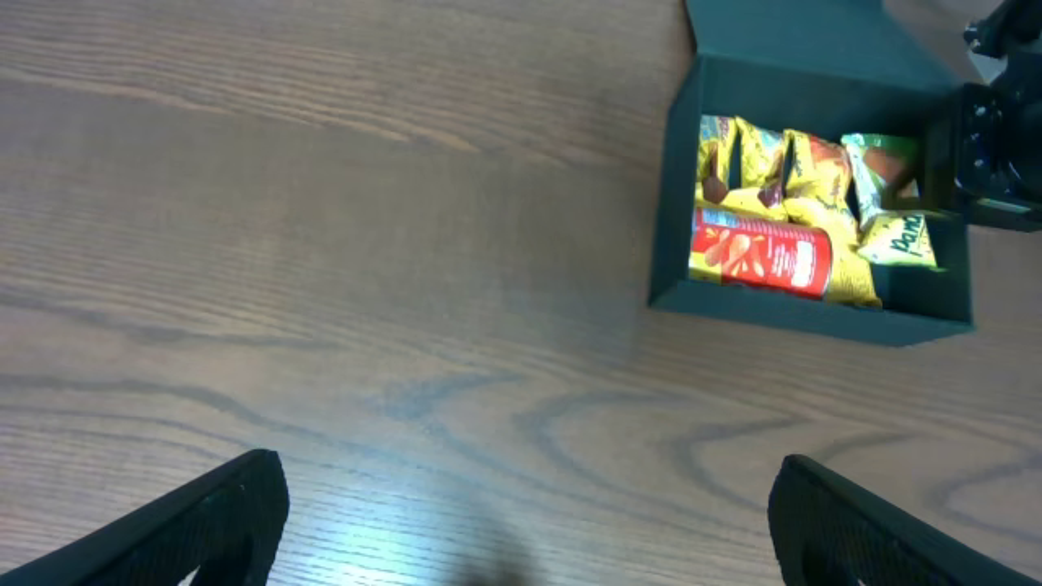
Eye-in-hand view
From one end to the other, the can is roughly 95 mm.
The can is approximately 49 mm in width.
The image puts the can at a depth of 360 mm.
